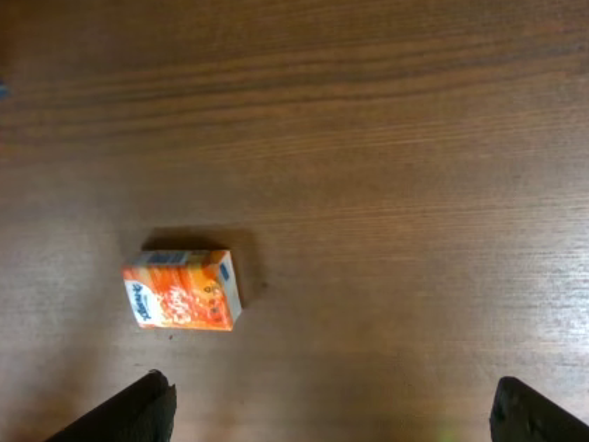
Suppose the arm on whichever side of the frame is closer handles the orange wrapper. Is that the left-side arm?

yes

If one sentence says the orange wrapper is not left of centre and another says the orange wrapper is not right of centre, which sentence is wrong, the first or the second?

the first

